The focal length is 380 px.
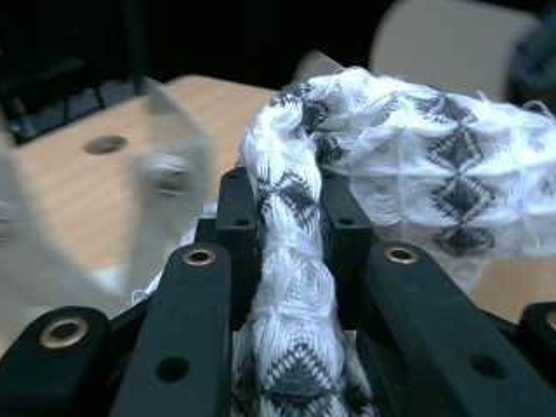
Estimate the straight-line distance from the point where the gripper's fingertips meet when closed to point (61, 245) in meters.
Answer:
0.249

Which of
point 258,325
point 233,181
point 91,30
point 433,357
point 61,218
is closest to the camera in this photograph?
point 433,357

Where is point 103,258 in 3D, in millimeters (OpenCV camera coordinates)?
(-134, 38, 279)

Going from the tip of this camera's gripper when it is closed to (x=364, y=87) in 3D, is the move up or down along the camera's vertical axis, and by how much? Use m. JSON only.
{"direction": "up", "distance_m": 0.038}

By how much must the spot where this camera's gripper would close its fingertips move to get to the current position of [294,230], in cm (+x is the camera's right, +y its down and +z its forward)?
(0.1, -0.2, -3.1)

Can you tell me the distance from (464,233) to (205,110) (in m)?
0.464

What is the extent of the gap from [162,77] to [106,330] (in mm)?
1460

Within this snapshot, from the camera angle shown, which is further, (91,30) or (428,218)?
(91,30)

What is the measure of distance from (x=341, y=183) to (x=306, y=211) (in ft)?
0.054

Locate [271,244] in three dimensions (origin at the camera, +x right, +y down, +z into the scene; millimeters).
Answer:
(-1, 8, 81)

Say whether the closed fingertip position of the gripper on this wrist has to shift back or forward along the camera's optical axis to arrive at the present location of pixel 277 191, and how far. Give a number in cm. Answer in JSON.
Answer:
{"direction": "back", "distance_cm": 2.7}

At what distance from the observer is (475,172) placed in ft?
0.314

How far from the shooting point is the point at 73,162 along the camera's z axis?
1.290 feet

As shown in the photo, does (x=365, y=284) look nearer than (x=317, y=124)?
Yes

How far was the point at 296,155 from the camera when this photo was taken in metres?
0.092

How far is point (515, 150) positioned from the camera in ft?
0.322

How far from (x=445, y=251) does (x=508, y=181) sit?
23mm

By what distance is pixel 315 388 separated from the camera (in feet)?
0.214

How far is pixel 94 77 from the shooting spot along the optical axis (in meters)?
1.685

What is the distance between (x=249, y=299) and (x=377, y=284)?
0.028 meters

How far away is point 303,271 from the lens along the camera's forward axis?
77 mm

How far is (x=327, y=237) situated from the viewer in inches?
3.29

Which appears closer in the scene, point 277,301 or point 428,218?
point 277,301

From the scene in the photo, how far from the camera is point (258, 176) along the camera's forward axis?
9.1 cm

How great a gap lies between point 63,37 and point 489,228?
1.849m

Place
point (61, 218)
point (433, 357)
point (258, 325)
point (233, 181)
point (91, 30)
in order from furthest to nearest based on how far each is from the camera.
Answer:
point (91, 30)
point (61, 218)
point (233, 181)
point (258, 325)
point (433, 357)

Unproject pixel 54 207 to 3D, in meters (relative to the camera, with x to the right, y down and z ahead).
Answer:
(-0.204, -0.001, 0.328)
